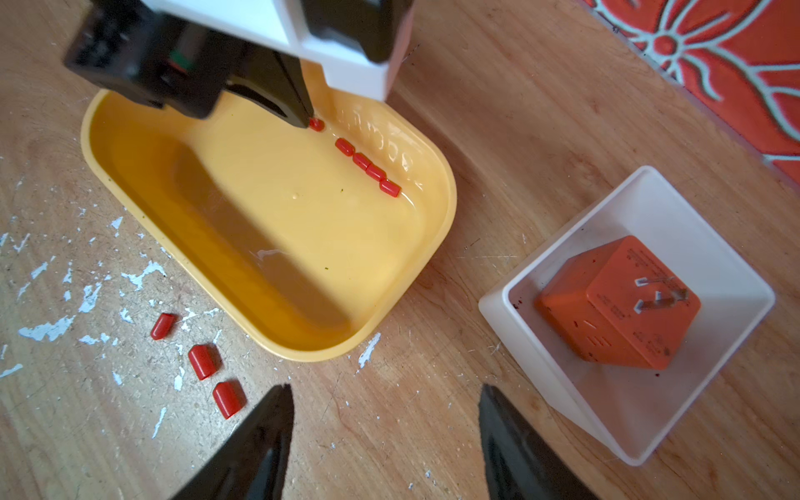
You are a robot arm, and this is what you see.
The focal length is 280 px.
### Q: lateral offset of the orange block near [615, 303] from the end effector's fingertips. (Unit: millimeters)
right: 141 millimeters

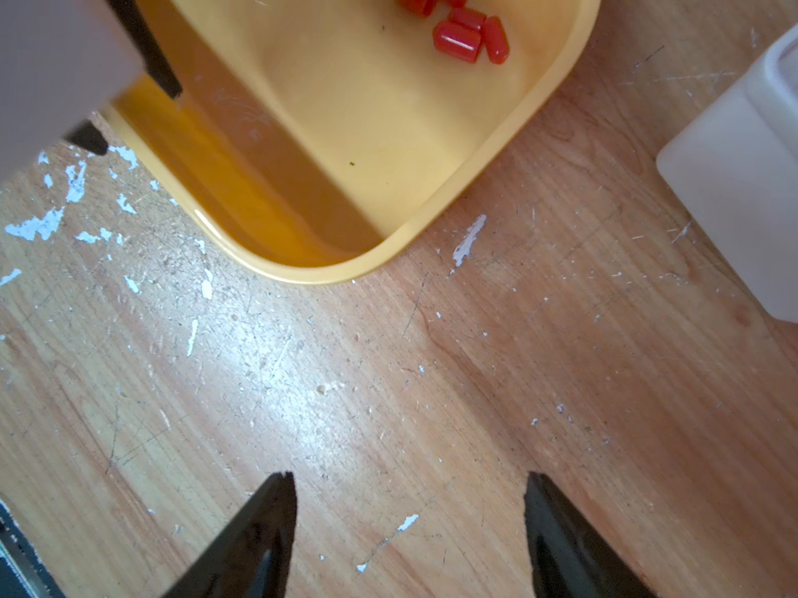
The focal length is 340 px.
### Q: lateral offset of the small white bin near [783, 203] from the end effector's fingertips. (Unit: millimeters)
right: 126 millimeters

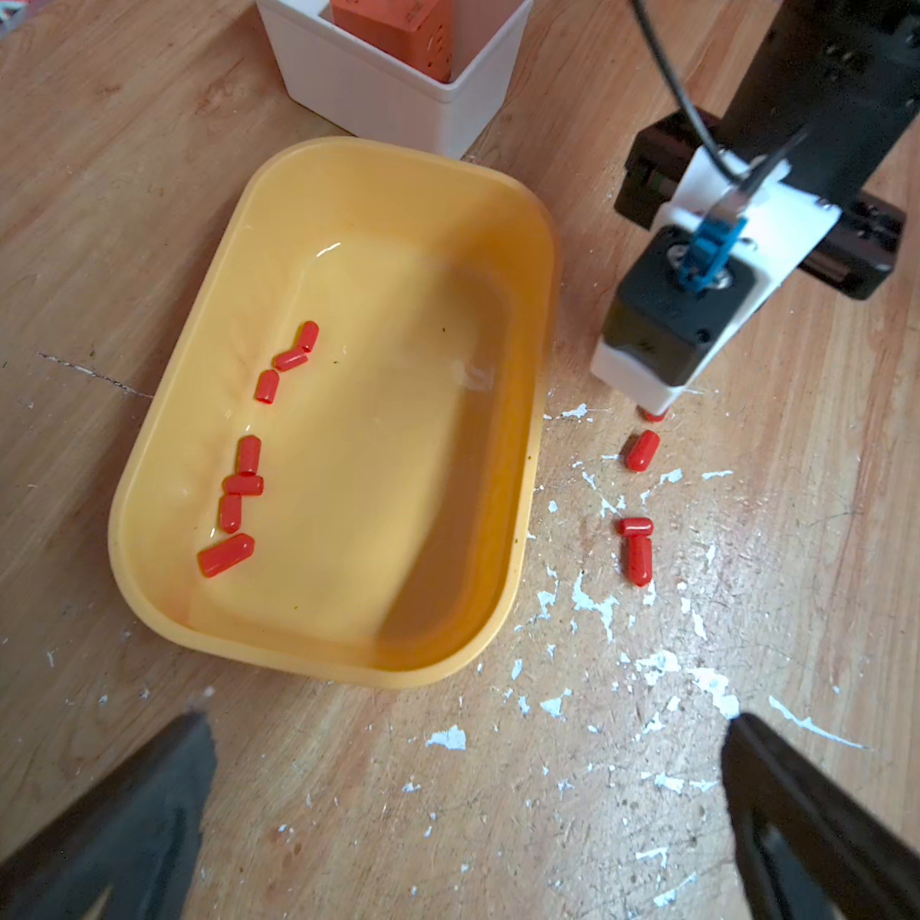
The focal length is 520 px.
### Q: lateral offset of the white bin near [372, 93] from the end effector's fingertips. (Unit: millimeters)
left: 53 millimeters

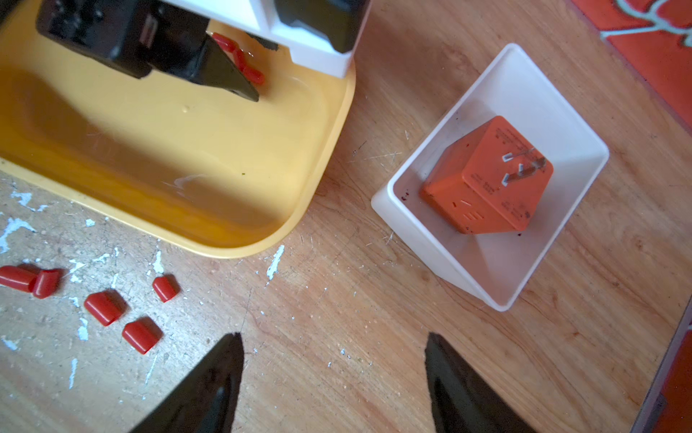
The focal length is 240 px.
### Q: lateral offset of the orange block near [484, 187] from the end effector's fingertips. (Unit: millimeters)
right: 100 millimeters

